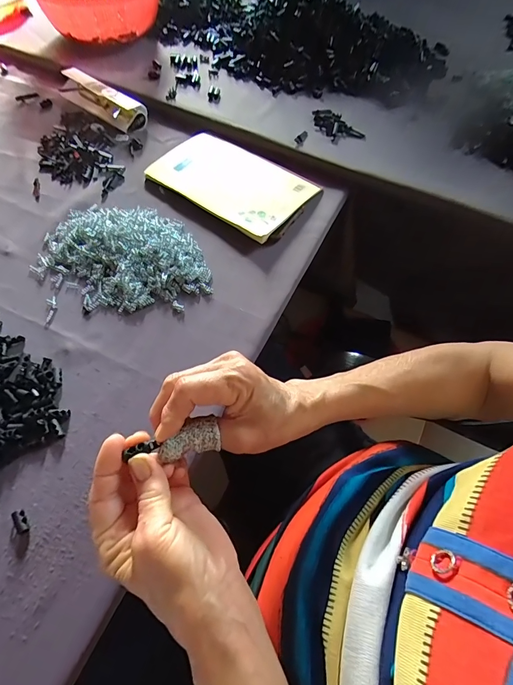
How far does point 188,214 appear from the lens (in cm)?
47.7

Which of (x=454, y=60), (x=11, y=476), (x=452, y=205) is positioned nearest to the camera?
(x=11, y=476)

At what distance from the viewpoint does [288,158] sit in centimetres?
52.9

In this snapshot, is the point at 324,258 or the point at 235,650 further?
the point at 324,258

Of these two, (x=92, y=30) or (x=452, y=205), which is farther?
(x=92, y=30)

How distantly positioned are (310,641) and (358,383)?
0.607 ft

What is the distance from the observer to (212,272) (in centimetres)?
42.9

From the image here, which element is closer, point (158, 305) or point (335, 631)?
point (335, 631)

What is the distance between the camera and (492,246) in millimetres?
512

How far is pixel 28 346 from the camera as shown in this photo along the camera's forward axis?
0.373 meters

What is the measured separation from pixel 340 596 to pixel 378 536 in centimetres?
4.9

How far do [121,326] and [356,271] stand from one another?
0.498 m

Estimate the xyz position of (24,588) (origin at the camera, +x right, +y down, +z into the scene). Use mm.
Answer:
(-178, 188, 277)

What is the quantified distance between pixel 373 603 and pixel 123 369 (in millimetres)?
288

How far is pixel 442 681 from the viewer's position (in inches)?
6.72

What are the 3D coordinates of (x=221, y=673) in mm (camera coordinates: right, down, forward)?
(-19, 181, 197)

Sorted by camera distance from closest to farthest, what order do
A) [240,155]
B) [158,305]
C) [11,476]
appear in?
[11,476] → [158,305] → [240,155]

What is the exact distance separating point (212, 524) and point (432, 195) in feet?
1.581

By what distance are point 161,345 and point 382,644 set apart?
11.98 inches

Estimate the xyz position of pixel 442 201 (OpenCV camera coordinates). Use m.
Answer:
(0.251, -0.190, 0.487)

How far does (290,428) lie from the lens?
0.265 m

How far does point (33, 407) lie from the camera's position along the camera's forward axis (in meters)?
0.335

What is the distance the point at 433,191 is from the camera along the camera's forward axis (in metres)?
0.502
